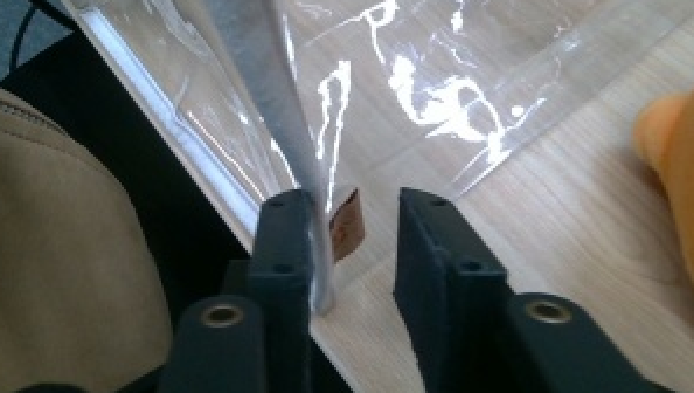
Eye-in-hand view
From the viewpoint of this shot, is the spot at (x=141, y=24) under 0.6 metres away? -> Yes.
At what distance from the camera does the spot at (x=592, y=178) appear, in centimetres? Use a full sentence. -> From where the picture was taken, the spot at (x=592, y=178) is about 21 centimetres away.
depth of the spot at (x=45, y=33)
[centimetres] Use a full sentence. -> From the lens, the spot at (x=45, y=33) is about 108 centimetres away.
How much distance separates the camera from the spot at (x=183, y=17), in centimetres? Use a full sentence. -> Relative to the camera, the spot at (x=183, y=17) sits at a depth of 25 centimetres.
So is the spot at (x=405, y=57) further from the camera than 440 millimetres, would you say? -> No.
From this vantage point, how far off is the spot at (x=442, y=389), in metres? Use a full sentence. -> The z-distance from the camera to the spot at (x=442, y=389) is 0.08 metres.
